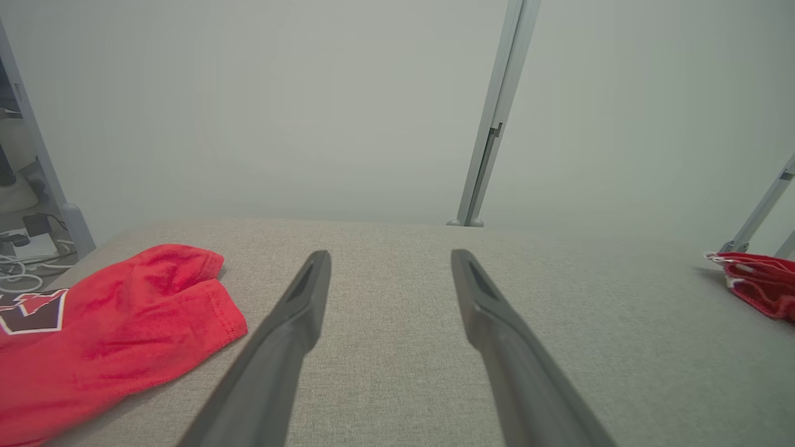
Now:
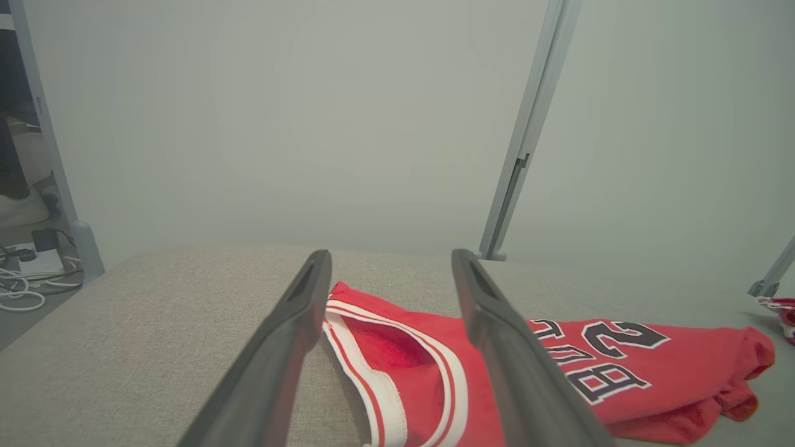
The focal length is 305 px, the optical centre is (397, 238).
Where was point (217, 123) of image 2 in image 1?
[193, 101]
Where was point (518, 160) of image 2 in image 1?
[491, 129]
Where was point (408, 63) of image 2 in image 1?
[378, 34]
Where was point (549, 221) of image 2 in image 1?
[524, 187]
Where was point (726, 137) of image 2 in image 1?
[696, 100]
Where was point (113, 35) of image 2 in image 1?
[83, 17]
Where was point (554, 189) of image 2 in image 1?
[528, 156]
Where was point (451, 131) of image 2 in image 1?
[425, 101]
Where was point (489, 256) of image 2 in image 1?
[468, 223]
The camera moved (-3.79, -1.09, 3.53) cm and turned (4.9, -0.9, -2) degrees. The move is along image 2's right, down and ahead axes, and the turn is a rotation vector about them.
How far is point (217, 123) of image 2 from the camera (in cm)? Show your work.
Match in image 1: (193, 101)
Lens distortion: small
Without the rotation = (193, 101) rotated by (-4.9, 0.9, 2) degrees = (211, 126)
Disparity in x = 211 − 217 = -6 px, too small to triangulate
Estimated depth ≈ 61.6 cm
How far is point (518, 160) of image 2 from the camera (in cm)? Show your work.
Match in image 1: (491, 129)
Lens distortion: small
Without the rotation = (491, 129) rotated by (-4.9, 0.9, 2) degrees = (497, 160)
Disparity in x = 497 − 518 = -21 px
Pixels from centre = 497 − 397 = 100 px
Depth = (focal length × move right − pixels from centre × move ahead) ÷ disparity = (305 × (-3.79) − 100 × 3.53) ÷ (-21) = (-1155.95 − 353) ÷ (-21) = -1508.95 ÷ (-21) = 71.9 cm
